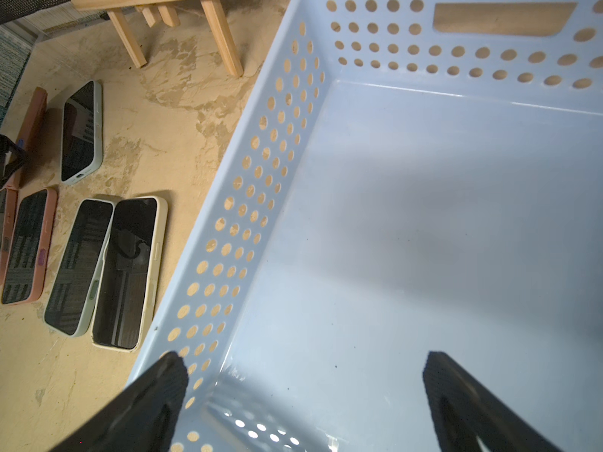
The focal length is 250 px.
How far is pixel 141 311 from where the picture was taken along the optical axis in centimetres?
26.4

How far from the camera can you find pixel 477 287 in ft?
0.558

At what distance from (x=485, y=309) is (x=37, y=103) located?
0.702 meters

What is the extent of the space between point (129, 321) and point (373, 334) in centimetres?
24.5

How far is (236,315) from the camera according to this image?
0.224m

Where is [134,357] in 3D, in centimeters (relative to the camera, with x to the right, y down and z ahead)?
(-17.4, 12.8, 26.7)

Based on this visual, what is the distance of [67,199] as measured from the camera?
37.4cm

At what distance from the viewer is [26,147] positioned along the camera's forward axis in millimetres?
433

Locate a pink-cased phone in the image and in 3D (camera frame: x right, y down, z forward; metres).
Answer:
(30, 125), at (-0.466, -0.161, 0.440)

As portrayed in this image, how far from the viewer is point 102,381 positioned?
275 millimetres

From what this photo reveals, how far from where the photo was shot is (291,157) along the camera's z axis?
22.5 centimetres

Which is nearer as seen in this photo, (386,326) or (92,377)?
(386,326)

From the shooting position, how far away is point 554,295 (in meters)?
0.156

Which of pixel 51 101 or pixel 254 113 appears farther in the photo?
pixel 51 101

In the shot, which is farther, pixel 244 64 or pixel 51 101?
pixel 51 101

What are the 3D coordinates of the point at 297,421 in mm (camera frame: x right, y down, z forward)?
(-3, 139, 194)

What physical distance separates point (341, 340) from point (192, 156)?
0.252 metres

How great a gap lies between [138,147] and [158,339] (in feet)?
0.908
